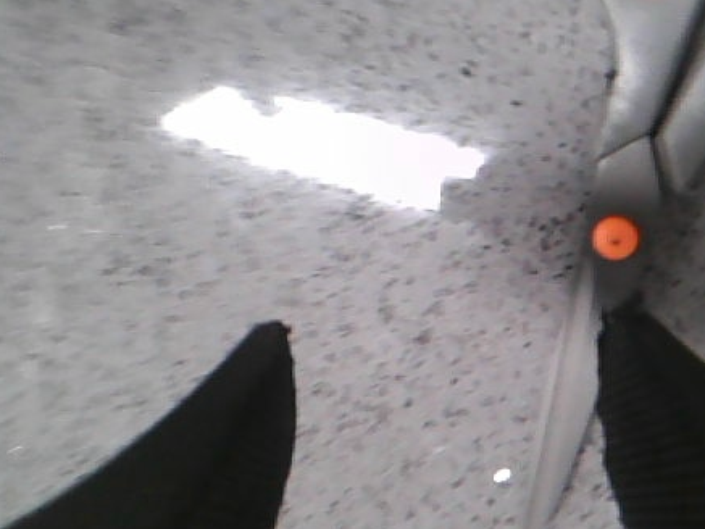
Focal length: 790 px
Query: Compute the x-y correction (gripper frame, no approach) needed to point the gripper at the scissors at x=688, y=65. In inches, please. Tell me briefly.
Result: Go 2.1 in right and 1.1 in up.
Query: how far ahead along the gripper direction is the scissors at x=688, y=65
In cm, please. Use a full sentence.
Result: The gripper's remaining advance to be level with the scissors at x=688, y=65 is 7.2 cm.
